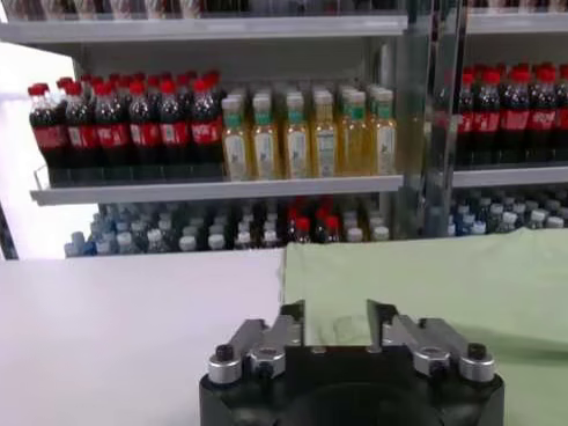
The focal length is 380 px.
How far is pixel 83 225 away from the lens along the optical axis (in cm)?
158.4

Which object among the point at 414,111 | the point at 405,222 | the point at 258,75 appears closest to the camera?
the point at 414,111

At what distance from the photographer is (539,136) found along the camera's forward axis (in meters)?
0.90

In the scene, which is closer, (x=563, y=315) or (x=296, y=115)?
(x=563, y=315)

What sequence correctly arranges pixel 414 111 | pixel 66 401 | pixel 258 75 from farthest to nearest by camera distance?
pixel 258 75
pixel 414 111
pixel 66 401

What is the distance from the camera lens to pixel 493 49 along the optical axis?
1.12 meters

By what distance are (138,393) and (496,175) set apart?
934 mm

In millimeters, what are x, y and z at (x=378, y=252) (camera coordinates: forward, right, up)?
(405, 104, -43)

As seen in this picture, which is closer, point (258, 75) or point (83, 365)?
point (83, 365)

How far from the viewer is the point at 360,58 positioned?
3.811 ft

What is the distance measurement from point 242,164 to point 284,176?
10.6cm

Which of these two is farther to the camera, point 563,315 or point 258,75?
point 258,75

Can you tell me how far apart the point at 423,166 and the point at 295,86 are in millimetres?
444

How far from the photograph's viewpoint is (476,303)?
31.2 centimetres

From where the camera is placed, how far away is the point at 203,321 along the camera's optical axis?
31.8 cm

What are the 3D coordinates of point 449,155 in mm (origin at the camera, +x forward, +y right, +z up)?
(792, 358, 124)

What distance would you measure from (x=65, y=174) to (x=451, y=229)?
3.224 ft

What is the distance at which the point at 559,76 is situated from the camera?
2.989ft

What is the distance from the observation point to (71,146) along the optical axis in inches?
36.82

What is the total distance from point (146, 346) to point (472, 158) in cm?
90.0

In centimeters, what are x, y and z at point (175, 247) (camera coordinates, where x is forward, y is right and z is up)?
(102.8, -28.3, -9.0)

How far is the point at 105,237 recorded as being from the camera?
1.07 meters

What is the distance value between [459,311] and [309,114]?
715mm
